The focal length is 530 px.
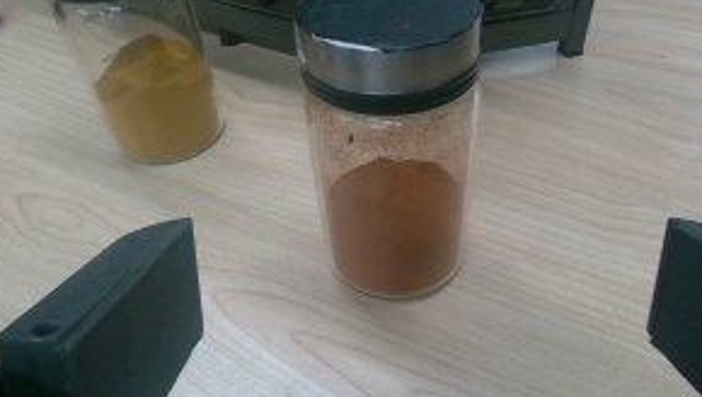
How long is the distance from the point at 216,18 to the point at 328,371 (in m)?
0.277

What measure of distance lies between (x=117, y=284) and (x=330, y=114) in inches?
3.74

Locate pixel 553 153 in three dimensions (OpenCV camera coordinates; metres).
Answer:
(0.104, -0.023, 0.266)

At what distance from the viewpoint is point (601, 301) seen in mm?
197

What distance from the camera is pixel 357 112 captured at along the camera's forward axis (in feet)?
0.490

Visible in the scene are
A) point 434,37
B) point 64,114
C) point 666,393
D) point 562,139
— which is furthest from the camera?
point 64,114

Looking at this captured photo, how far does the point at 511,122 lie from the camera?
29.0 centimetres

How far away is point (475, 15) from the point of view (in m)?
0.142

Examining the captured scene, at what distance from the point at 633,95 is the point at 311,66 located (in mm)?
233

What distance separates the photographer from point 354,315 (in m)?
0.202

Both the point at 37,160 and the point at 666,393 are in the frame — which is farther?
the point at 37,160

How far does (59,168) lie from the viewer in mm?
292

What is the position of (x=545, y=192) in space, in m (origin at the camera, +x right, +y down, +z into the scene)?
(0.092, -0.003, 0.245)

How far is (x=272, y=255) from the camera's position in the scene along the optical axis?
23.0 cm

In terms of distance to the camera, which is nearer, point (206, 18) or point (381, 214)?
point (381, 214)

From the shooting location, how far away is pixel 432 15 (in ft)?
0.474

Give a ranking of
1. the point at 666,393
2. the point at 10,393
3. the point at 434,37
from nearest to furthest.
the point at 10,393 → the point at 434,37 → the point at 666,393

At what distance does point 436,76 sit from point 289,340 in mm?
112

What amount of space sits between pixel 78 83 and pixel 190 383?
26.0cm

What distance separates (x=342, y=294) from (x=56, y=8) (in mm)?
173

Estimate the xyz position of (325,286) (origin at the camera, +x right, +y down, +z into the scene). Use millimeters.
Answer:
(-10, 36, 214)

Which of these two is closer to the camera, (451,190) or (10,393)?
(10,393)

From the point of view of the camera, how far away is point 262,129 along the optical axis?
303 mm
